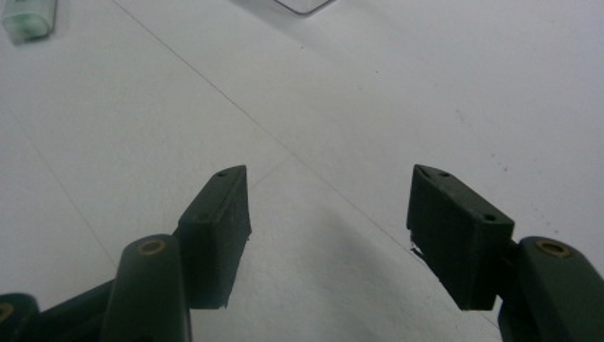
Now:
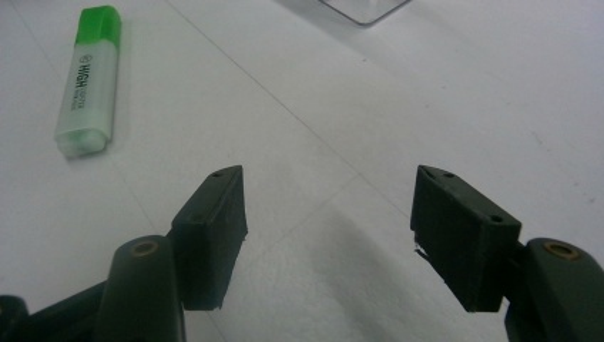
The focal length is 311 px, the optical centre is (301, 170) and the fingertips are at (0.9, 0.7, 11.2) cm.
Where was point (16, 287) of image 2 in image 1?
out of view
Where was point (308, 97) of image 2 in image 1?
[246, 84]
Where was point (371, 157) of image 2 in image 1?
[305, 138]
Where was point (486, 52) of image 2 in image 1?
[415, 38]
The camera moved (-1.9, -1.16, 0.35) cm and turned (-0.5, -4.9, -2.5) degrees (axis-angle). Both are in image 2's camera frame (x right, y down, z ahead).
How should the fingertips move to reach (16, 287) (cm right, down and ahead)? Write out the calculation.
Same point in image 1: out of view, so can't triangulate
Depth by eye ≈ 13.5 cm
Right of the camera = (x - centre x) * depth / focal length = (16 - 301) * 13.5 / 311 = -12.4 cm
Down from the camera = (y - centre y) * depth / focal length = (287 - 170) * 13.5 / 311 = 5.1 cm
From the fingertips = (right, down, depth) - fingertips = (-12.4, 5.1, 13.5) - (0.9, 0.7, 11.2) = (-13.3, 4.4, 2.3) cm
Between the fingers? no
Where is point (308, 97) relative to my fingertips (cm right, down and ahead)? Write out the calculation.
Same point in image 1: (246, 84)
Lens distortion: small
Without the rotation = (246, 84) rotated by (0.5, 4.9, 2.5) degrees = (277, 80)
Shift in x = 277 - 308 = -31 px
Pixels from centre = 277 - 301 = -24 px
Depth = (focal length * move right - pixels from centre * move ahead) / shift = (311 * (-1.9) - (-24) * 0.35) / (-31) = (-590.9 - (-8.4)) / (-31) = -582.5 / (-31) = 18.8 cm
Right of the camera = (x - centre x) * depth / focal length = (308 - 301) * 18.8 / 311 = 0.4 cm
Down from the camera = (y - centre y) * depth / focal length = (97 - 170) * 18.8 / 311 = -4.4 cm
From the fingertips = (right, down, depth) - fingertips = (0.4, -4.4, 18.8) - (0.9, 0.7, 11.2) = (-0.5, -5.1, 7.6) cm
Between the fingers? no
